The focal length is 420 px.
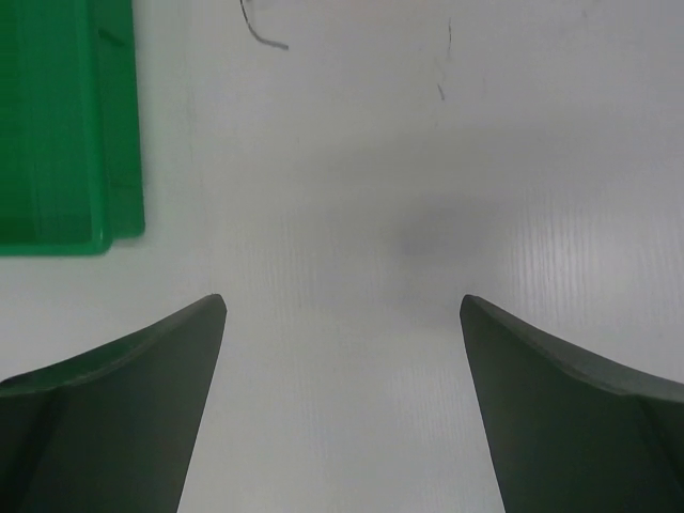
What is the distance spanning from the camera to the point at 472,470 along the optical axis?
329 mm

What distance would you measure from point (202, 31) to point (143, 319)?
0.281 metres

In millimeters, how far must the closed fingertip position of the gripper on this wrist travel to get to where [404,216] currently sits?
209

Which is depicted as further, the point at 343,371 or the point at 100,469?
the point at 343,371

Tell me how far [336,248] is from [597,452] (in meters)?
0.297

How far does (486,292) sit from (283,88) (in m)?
0.247

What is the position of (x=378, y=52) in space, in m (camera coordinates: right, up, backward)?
(0.027, 0.171, -0.349)

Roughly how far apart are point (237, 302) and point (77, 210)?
7.93 inches

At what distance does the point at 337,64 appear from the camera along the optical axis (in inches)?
14.09

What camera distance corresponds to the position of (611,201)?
1.012 feet

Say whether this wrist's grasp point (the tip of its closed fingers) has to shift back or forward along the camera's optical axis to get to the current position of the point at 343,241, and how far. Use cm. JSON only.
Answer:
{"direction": "forward", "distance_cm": 20.9}

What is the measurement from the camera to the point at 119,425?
3.26 inches

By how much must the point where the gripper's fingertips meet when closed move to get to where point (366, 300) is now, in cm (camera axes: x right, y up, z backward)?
(1.8, -1.9, -20.4)

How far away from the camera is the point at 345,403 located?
0.356 m

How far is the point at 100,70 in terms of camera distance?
0.346 m

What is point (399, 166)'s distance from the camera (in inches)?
13.63

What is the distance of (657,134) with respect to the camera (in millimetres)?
301

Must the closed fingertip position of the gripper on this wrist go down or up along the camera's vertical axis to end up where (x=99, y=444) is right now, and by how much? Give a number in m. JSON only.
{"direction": "down", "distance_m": 0.017}

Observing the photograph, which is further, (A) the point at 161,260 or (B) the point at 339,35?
(A) the point at 161,260

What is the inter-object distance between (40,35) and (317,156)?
334 mm

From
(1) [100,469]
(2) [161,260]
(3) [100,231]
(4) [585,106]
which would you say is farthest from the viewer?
(2) [161,260]

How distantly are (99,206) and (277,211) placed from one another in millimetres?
146

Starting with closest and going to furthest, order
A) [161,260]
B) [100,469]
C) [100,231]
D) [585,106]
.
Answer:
[100,469] → [585,106] → [100,231] → [161,260]

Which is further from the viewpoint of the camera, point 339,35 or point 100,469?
point 339,35

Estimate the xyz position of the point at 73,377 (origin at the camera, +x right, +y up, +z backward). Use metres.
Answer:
(-0.051, -0.023, -0.077)

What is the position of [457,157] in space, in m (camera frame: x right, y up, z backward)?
(0.089, 0.080, -0.335)

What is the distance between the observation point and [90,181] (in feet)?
1.124
